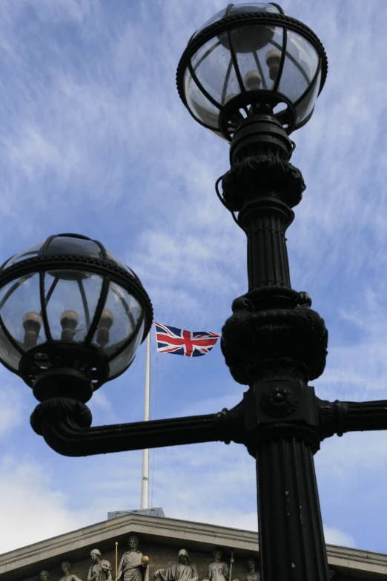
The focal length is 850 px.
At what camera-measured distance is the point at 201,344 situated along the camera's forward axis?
90.7 feet

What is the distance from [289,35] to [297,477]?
8.96 feet

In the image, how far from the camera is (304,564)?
3.41 m

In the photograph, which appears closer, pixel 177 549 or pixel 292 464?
pixel 292 464

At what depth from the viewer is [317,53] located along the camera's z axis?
524 cm

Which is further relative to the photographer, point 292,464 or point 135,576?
point 135,576

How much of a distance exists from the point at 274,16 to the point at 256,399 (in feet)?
8.09

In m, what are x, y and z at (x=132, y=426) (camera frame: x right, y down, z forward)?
(-0.29, 0.64, 4.03)

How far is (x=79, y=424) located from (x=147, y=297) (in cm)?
79

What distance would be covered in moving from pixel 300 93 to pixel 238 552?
22842 millimetres

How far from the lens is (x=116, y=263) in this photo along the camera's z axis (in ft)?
14.7

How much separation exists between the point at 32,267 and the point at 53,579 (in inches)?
975

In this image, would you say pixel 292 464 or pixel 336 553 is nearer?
pixel 292 464

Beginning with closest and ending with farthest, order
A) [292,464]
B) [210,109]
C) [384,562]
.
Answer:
[292,464] → [210,109] → [384,562]

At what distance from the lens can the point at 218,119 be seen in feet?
17.1

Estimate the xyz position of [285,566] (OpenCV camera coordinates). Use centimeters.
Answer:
(37, 111, 342)

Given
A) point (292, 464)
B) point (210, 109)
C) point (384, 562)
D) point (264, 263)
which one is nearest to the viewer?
point (292, 464)

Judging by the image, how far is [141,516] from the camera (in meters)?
26.9

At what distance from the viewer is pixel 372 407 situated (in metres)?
3.88

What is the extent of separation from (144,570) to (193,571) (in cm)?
157

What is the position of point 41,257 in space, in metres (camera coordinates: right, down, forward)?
(-0.77, -0.17, 4.32)

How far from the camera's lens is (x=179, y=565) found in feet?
86.1

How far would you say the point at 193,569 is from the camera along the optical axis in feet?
86.0
